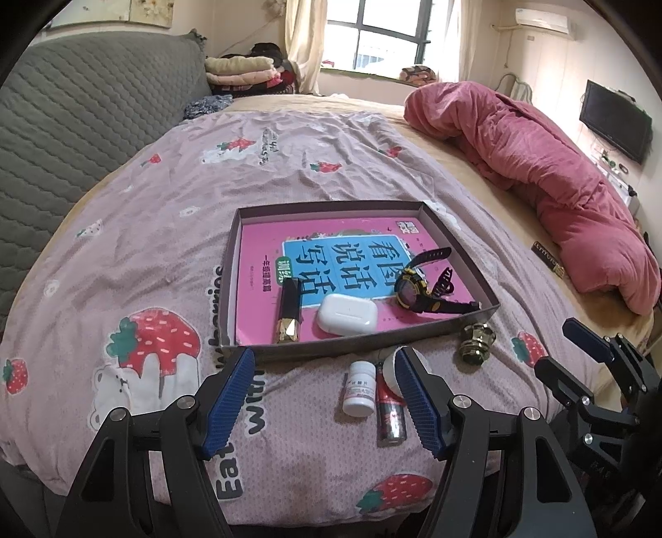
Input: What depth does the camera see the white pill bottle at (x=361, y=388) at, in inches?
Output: 7.9in
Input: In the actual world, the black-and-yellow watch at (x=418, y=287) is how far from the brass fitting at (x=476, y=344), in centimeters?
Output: 8.9cm
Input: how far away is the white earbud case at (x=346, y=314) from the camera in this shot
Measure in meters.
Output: 0.243m
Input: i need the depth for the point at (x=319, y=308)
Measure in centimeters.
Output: 25.3cm
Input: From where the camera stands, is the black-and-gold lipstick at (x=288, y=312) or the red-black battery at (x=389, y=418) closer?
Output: The red-black battery
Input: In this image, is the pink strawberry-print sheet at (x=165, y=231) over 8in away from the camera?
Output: Yep
